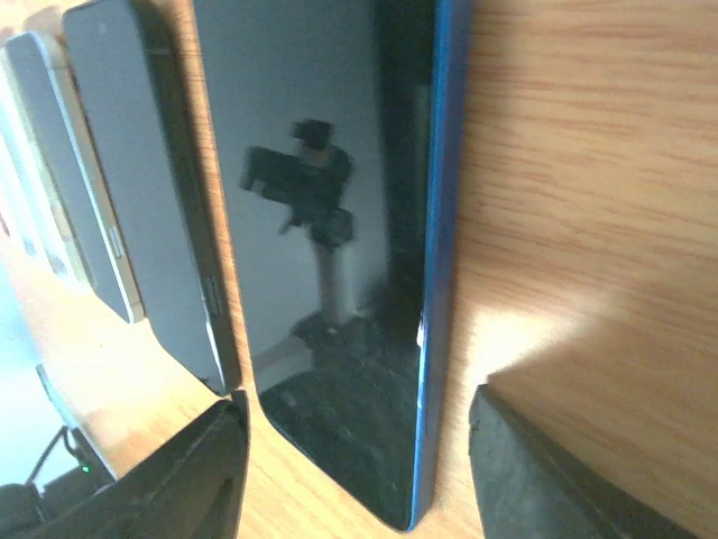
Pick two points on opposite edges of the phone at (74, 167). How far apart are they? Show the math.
Real size ≈ 14.3 cm
Endpoints: (28, 31), (127, 320)
Size in the image = sqrt((127 - 28)^2 + (320 - 31)^2) = 305 px
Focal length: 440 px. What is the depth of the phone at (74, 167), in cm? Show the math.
Distance from the camera = focal length * real size / size in the image = 440 * 14.3 / 305 = 20.6 cm
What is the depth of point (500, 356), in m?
0.086
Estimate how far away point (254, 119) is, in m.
0.103
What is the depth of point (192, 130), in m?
0.138
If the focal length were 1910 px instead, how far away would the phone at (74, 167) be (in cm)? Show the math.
Distance from the camera = focal length * real size / size in the image = 1910 * 14.3 / 305 = 89.6 cm
